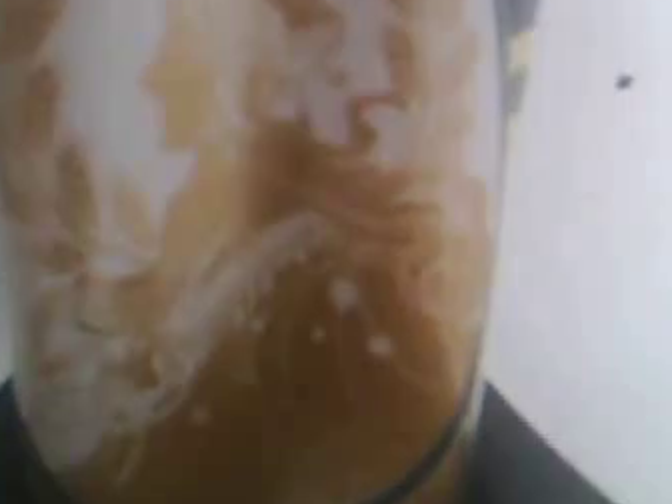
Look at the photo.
<question>From the camera, how far is the spot at pixel <541, 459>? Give it in cm.</question>
<answer>Maybe 9.5 cm.</answer>
<question>How far off is the spot at pixel <621, 203> from the spot at pixel <623, 347>? Give it in cm.</question>
<answer>My estimate is 1.9 cm.</answer>
<question>Out of the spot at pixel <623, 347> and the spot at pixel <65, 341>, which is closer in?</question>
<answer>Looks like the spot at pixel <65, 341>.</answer>
<question>The spot at pixel <485, 403> or the spot at pixel <621, 203>: which one is farther away from the camera?</question>
<answer>The spot at pixel <621, 203> is farther.</answer>
